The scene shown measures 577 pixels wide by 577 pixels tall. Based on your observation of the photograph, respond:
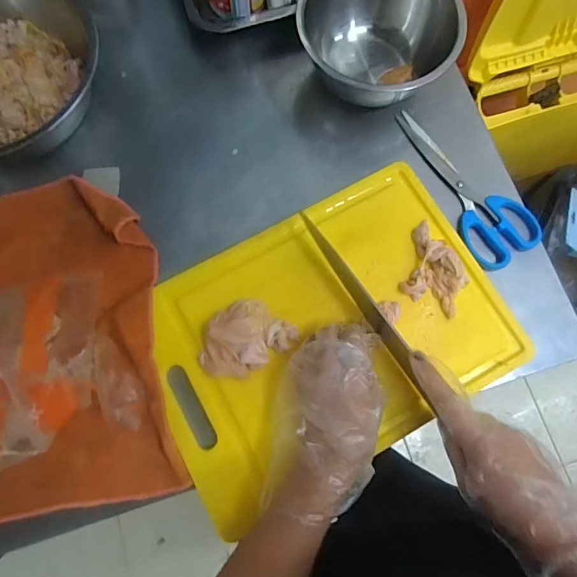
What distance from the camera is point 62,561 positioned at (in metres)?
1.125

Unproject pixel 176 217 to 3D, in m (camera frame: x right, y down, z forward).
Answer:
(-0.121, -0.077, 0.475)

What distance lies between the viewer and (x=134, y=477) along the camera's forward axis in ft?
1.360

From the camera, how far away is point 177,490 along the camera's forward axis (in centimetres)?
40.7

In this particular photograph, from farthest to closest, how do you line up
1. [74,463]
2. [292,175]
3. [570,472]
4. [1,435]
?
[570,472] > [292,175] > [74,463] > [1,435]

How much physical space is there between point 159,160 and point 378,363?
1.081 feet

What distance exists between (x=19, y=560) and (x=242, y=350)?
3.759 feet

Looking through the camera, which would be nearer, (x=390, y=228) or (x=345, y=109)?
(x=390, y=228)

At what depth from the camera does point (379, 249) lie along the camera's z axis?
18.08 inches

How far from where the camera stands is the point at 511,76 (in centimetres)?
79.0

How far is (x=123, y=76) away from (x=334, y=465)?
48.5 centimetres

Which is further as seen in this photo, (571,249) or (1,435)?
(571,249)

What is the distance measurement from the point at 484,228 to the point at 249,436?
0.325 meters

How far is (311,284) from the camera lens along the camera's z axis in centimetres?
44.8

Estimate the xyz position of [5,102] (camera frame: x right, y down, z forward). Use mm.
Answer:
(-286, -188, 444)

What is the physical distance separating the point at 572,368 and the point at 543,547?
1216 millimetres

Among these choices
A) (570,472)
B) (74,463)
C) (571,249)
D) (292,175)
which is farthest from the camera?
(570,472)

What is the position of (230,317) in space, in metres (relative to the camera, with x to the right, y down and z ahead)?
(-0.054, 0.027, 0.411)

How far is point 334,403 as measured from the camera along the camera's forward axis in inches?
14.06

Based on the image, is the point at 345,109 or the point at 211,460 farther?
the point at 345,109

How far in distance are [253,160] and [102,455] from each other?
1.124 ft

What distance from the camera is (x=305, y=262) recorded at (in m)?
0.450

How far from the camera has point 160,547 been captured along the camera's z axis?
1124 mm
